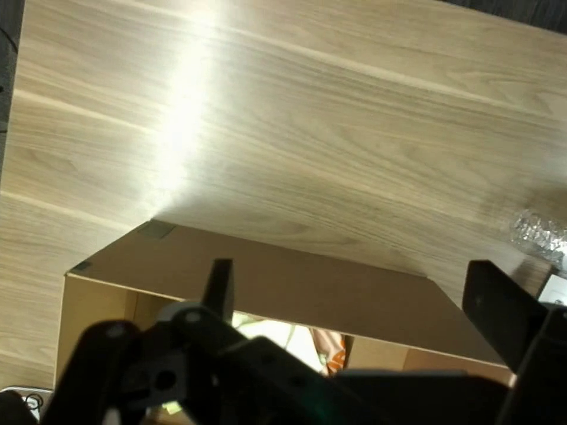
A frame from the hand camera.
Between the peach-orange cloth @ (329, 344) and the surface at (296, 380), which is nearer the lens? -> surface at (296, 380)
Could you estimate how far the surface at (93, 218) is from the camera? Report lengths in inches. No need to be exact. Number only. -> 27
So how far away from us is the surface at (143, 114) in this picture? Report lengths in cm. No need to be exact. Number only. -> 66
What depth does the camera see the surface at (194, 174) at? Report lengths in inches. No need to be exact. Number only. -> 27
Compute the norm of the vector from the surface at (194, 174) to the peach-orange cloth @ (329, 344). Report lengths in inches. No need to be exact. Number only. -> 13
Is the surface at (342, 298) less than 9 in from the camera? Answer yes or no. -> No.
